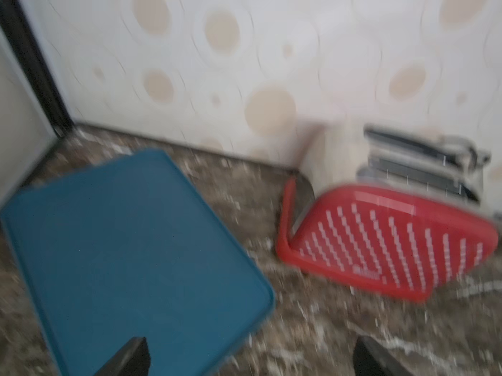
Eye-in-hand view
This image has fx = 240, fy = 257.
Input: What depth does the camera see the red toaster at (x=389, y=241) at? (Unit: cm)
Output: Close to 32.9 cm.
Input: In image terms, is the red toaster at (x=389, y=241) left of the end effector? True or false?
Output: False
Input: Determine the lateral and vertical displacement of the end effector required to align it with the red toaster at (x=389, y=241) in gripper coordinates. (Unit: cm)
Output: Shift 19.2 cm right and 9.2 cm down.
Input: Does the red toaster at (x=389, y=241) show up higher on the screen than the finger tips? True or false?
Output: True.
